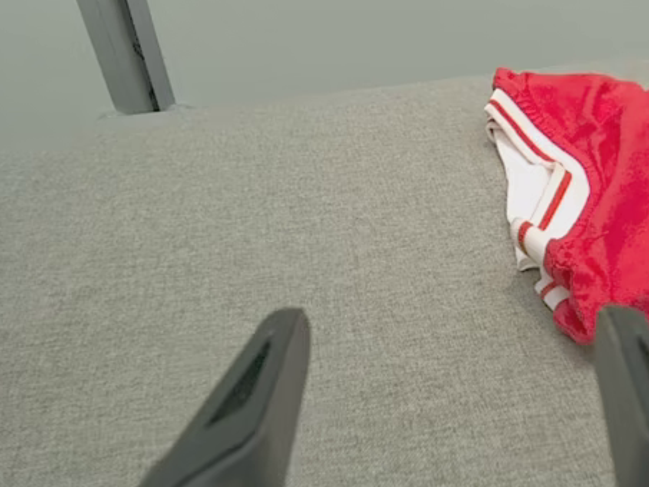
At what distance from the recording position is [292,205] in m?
0.322

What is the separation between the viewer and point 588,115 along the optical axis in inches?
12.49

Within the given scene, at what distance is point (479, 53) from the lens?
2.492ft

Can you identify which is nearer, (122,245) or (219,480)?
(219,480)

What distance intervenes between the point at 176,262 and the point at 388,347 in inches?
3.95

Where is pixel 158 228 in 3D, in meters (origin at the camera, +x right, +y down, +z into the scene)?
(-0.070, -0.007, 0.321)

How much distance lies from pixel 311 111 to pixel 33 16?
437 mm

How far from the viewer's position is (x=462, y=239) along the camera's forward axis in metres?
0.283

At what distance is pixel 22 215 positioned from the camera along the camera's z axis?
0.347 m

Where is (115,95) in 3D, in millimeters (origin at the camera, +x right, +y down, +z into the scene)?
(-215, -156, 782)

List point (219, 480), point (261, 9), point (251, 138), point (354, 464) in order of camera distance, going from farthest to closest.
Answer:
1. point (261, 9)
2. point (251, 138)
3. point (354, 464)
4. point (219, 480)

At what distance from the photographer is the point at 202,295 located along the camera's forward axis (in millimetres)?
276

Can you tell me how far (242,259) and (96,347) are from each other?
0.202ft

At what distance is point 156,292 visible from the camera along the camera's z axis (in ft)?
0.917

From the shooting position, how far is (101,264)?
11.89 inches

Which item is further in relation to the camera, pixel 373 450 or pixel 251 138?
pixel 251 138

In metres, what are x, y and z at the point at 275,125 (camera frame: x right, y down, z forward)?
(-0.026, -0.066, 0.404)

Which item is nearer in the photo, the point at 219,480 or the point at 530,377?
the point at 219,480

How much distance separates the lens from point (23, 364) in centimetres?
25.8

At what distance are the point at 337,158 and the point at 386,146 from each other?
0.025 metres

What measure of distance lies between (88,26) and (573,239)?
627 millimetres

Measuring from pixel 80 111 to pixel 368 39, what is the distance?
30.8 cm

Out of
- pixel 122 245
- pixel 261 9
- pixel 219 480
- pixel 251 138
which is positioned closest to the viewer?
pixel 219 480
